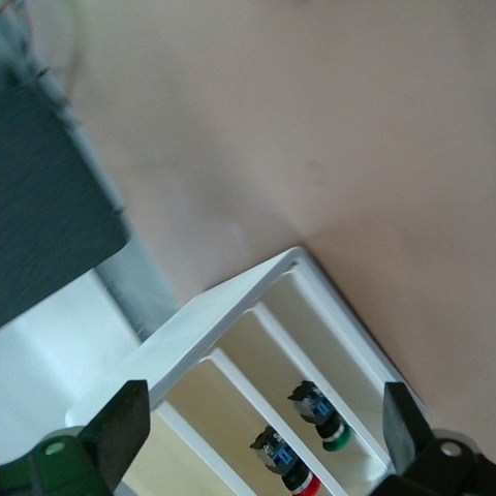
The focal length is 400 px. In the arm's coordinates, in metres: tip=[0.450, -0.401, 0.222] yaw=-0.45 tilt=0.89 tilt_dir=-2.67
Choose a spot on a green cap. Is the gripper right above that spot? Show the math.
Green cap: pixel (338, 443)
Spot straight below the gripper: (456, 165)
Offset right in the image ≈ -0.012 m
Offset up in the image ≈ -0.307 m
Image right, in the arm's axes = (cos(yaw), sin(yaw)) = (cos(-0.45), sin(-0.45)) = (0.900, -0.435)
Image up, in the arm's axes = (-sin(yaw), cos(yaw)) = (0.435, 0.900)
Move = offset right × image right + offset up × image up = -0.012 × (0.900, -0.435) + (-0.307) × (0.435, 0.900) = (-0.144, -0.271) m
Target = tip + move = (0.450, -0.401) + (-0.144, -0.271) = (0.306, -0.672) m
Distance to move = √((-0.144)² + (-0.271)²) = 0.307 m
Lined up (within 0.02 m)? 0.307 ≥ 0.02, so no
